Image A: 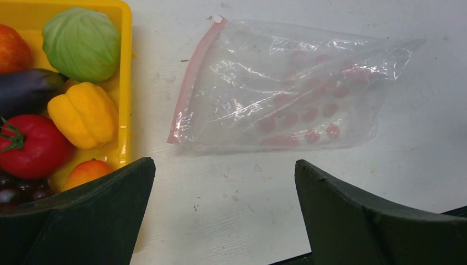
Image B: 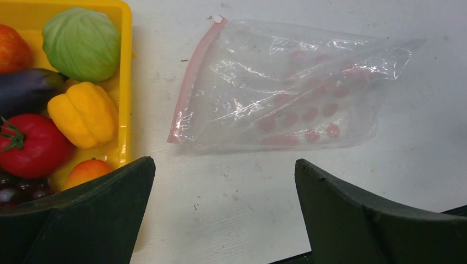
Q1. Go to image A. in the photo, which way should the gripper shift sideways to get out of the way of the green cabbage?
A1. right

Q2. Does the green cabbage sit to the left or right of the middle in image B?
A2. left

